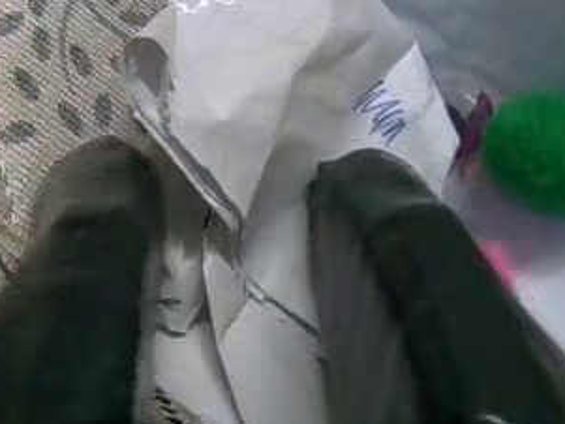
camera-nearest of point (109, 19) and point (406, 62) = Point (109, 19).
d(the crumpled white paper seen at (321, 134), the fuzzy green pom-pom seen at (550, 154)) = 3 cm.
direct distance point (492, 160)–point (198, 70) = 5 cm.
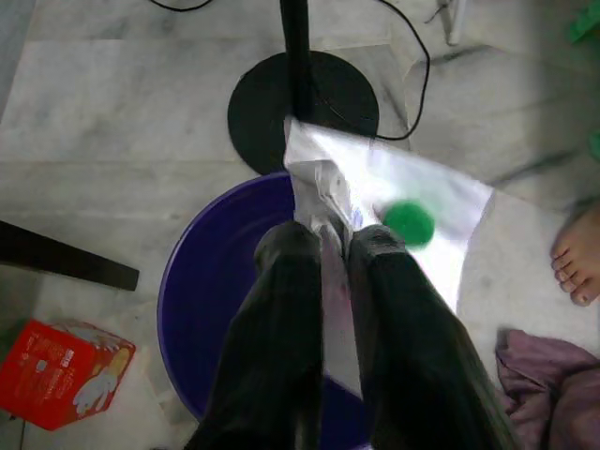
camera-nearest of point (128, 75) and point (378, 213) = Point (378, 213).
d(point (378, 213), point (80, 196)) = 71 cm.
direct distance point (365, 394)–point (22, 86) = 96 cm.
